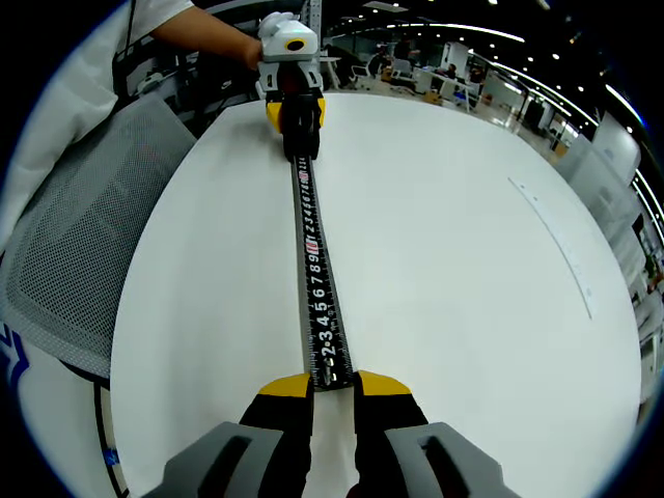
Do you think the spot near (313, 294) or the spot near (302, 115) is closer to the camera?
the spot near (313, 294)
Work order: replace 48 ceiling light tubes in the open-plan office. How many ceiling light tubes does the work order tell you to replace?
48 light tubes
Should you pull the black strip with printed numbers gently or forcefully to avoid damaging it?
Gently
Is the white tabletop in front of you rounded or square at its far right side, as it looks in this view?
Rounded
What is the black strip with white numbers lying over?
The white table
